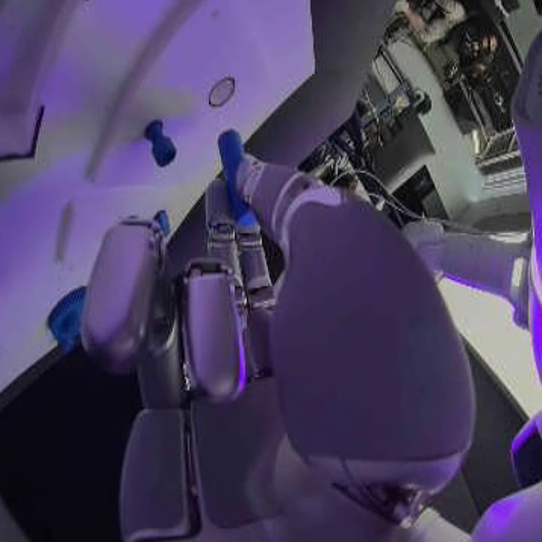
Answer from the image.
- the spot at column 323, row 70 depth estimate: 193 mm
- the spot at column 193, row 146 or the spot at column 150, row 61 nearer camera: the spot at column 150, row 61
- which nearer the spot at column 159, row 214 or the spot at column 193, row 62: the spot at column 193, row 62
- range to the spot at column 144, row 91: 76 mm
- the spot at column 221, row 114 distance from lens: 143 mm
